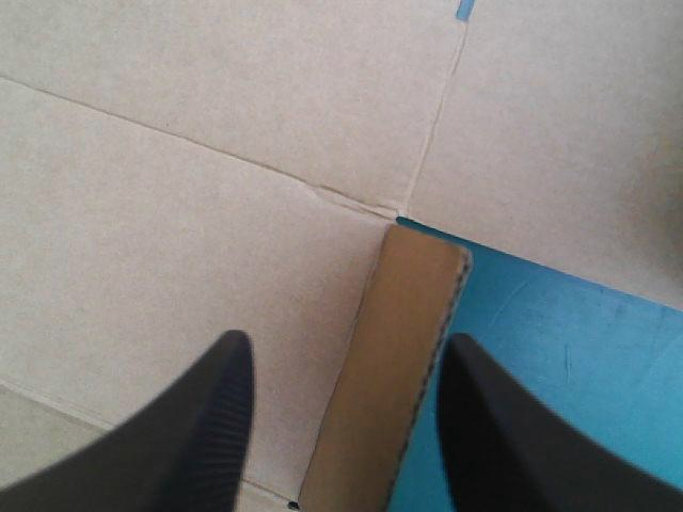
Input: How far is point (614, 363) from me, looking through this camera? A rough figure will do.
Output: 16 cm.
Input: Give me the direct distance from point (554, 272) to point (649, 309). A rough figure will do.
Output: 3 cm.
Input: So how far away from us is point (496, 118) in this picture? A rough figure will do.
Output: 16 cm.
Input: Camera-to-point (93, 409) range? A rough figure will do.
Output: 20 cm.
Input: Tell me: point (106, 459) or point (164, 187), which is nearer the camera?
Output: Point (106, 459).
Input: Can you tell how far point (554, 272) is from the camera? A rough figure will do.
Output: 16 cm.
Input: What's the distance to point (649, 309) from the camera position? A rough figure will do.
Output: 16 cm.
